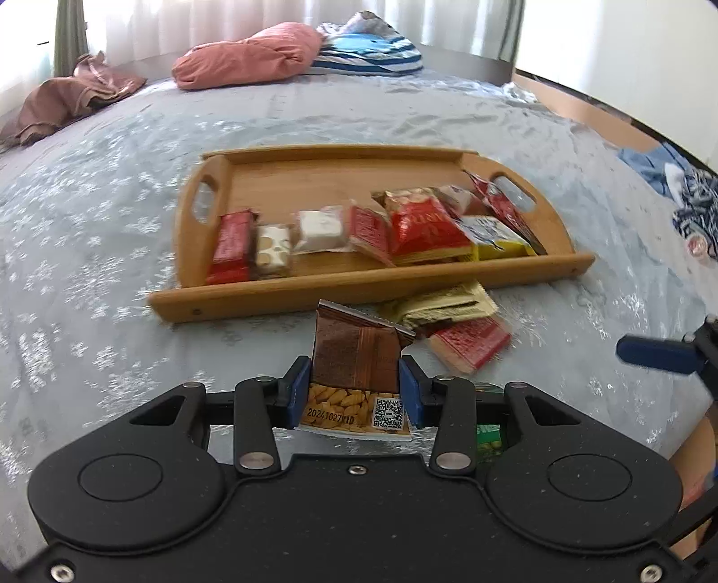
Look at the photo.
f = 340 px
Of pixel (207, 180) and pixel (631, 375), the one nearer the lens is pixel (631, 375).
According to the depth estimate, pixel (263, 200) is 12.2 inches from the camera.
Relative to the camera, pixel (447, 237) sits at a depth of 9.7 inches.
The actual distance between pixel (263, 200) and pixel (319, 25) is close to 54.1 inches.
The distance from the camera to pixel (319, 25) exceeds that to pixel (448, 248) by 36.3 inches.
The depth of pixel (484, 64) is 57.1 inches.
